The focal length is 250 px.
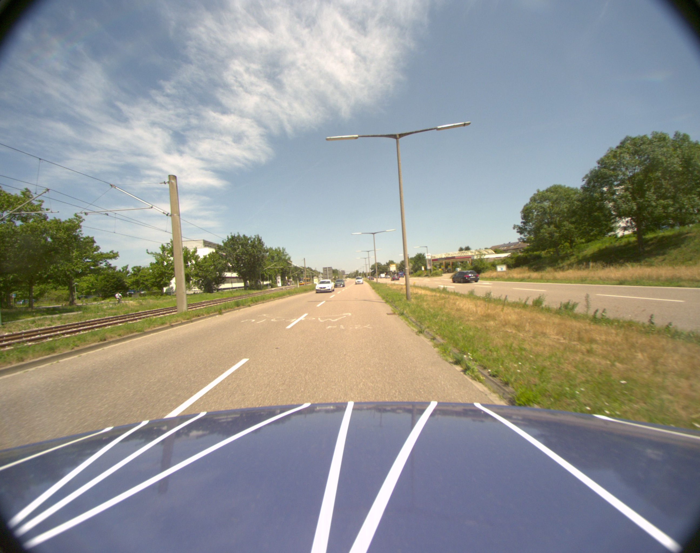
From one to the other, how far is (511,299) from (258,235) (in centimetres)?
5582

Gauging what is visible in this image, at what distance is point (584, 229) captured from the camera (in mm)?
26969

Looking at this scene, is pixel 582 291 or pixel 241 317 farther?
pixel 582 291

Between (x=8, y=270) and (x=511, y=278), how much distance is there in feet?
152

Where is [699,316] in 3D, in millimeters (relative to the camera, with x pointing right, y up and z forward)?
(9664, -1023, 6823)

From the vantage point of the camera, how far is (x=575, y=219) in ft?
89.4

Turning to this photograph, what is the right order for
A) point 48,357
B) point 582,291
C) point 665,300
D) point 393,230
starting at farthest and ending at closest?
point 393,230 > point 582,291 > point 665,300 > point 48,357

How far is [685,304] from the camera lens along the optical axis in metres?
8.20

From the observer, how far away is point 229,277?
72.2 metres

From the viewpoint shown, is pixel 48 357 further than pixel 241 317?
No

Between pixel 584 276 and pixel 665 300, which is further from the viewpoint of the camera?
pixel 584 276

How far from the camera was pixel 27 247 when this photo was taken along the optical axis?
66.1 feet

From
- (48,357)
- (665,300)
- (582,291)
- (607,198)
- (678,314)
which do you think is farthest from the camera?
(607,198)

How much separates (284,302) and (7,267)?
2360 centimetres

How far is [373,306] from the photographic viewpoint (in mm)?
13497

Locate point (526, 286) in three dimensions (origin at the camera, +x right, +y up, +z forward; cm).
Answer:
(1356, -53, 1904)

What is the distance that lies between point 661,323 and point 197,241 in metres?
79.4

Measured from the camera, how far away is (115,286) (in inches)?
2325

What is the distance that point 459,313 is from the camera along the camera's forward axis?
8.74 m

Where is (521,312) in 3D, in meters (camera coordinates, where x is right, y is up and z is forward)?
(5.90, -1.15, 8.56)

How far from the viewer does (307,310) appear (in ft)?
42.7

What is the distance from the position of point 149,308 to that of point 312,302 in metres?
15.7

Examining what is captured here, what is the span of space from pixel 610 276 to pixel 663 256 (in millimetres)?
10531
